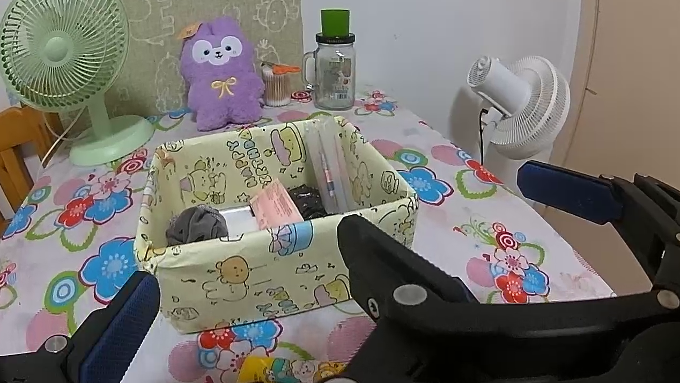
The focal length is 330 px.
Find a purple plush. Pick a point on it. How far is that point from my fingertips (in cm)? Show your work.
Where the fingertips would meet: pixel (294, 266), depth ≈ 13.1 cm
Purple plush: pixel (227, 89), depth ≈ 53.9 cm
Ahead = object depth − fingertip depth = 53.9 − 13.1 = 40.8 cm
Right of the fingertips ≈ -11.5 cm
Down from the fingertips ≈ -18.9 cm
Straight-line distance = √(ahead² + right² + down²) = √(40.8² + (-11.5)² + (-18.9)²) = 46.4 cm
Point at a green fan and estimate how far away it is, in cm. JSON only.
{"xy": [63, 38], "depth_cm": 33.3}
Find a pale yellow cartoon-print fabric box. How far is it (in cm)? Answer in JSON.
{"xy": [257, 275], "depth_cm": 20.7}
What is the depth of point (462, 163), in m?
0.438
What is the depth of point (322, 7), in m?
0.633
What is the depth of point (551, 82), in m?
0.584
